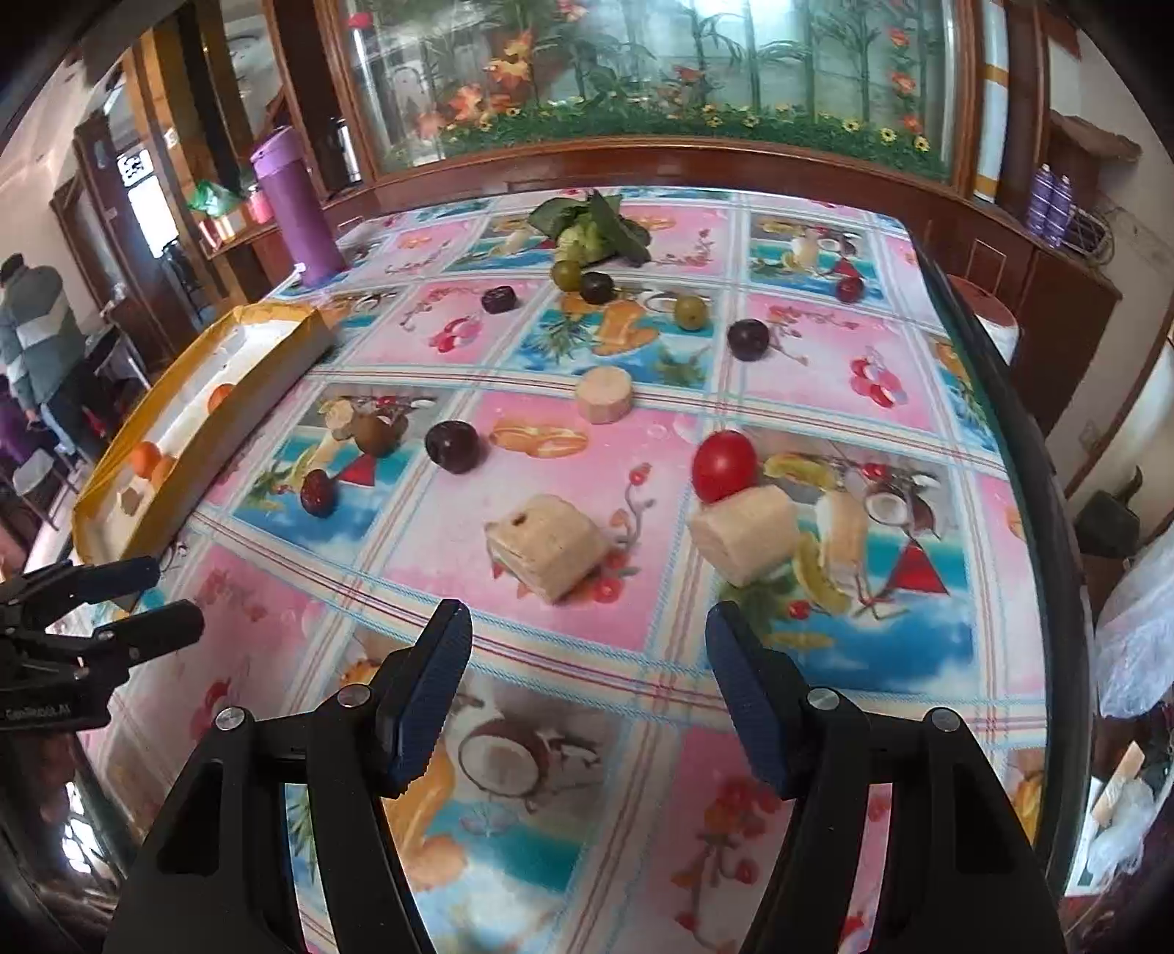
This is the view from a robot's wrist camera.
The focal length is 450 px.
**So to get the pale wooden block located at 548,544 to the tan cut chunk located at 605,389, are we moving it closer to the camera or farther from the camera?**
Farther

**In the image, going from the tan cut chunk to the pale wooden block located at 548,544, is the direction up or down?**
Down

**Is the tan cut chunk narrower than 4 cm or not? Reply YES or NO.**
YES

